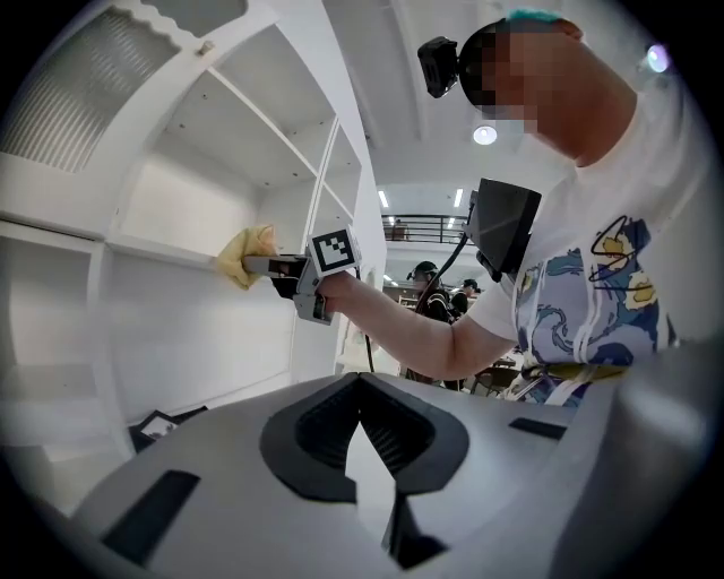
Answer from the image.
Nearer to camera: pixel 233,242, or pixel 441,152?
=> Pixel 233,242
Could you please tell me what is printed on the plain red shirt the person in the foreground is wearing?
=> The shirt is actually white rather than plain red, with a colourful blue, purple and yellow print on it.
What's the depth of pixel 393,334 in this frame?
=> ~11.1 in
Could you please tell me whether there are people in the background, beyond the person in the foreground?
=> Yes, there are people wearing dark clothes in the background.
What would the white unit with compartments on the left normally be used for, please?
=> It would normally be used for storing or displaying things on its shelves.
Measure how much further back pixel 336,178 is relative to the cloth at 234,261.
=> ~20.9 in
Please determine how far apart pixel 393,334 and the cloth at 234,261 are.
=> ~11.4 in
